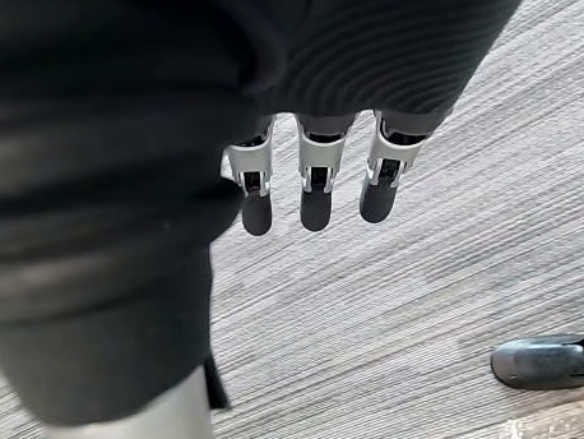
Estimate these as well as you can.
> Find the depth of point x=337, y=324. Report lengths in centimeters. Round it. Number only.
62
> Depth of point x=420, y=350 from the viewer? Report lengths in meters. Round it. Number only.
0.55
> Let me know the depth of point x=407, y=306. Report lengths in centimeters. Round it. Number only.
58
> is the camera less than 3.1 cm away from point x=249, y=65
No.
